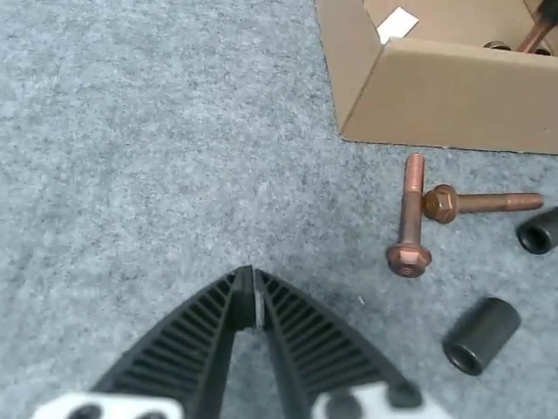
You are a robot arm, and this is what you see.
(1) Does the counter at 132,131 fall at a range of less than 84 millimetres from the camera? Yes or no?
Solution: no
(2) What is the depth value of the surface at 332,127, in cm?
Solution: 23.4 centimetres
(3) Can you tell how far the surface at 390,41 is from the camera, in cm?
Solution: 17.5 centimetres
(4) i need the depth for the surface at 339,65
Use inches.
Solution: 9.0 inches
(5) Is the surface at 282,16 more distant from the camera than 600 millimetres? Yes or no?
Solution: no
